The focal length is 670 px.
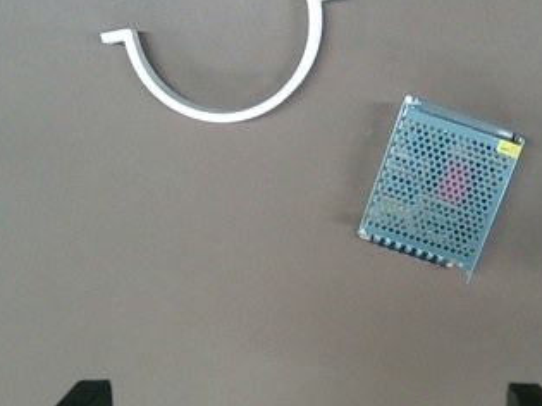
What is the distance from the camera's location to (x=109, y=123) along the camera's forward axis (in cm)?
59.8

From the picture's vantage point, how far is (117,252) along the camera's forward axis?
2.068ft

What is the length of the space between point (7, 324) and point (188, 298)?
0.583ft

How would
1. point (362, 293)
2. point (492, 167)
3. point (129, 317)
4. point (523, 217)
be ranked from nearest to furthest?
1. point (492, 167)
2. point (523, 217)
3. point (362, 293)
4. point (129, 317)

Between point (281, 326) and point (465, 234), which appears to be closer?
point (465, 234)

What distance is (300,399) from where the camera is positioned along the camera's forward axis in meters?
0.643

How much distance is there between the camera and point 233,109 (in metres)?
0.577

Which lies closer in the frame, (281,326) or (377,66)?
(377,66)

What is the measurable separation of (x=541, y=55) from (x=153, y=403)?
1.572ft

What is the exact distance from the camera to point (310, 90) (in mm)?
562

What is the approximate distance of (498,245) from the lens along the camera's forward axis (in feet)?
1.877

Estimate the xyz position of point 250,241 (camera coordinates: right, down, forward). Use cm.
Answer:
(-1.7, 3.4, 60.8)

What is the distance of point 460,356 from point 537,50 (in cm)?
28.4

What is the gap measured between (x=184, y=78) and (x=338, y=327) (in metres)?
0.262

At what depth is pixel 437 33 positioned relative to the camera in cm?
53.3

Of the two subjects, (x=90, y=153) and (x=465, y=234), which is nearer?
(x=465, y=234)

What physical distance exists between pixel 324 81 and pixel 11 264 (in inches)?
13.25

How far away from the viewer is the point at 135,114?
0.593 m

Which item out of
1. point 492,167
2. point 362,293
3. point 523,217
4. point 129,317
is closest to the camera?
point 492,167

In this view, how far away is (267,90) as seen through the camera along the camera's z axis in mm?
568

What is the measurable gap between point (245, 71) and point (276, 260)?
0.171 meters

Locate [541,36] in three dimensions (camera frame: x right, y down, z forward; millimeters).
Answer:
(222, -136, 520)

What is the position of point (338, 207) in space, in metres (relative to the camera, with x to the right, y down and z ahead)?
(0.060, 0.003, 0.586)
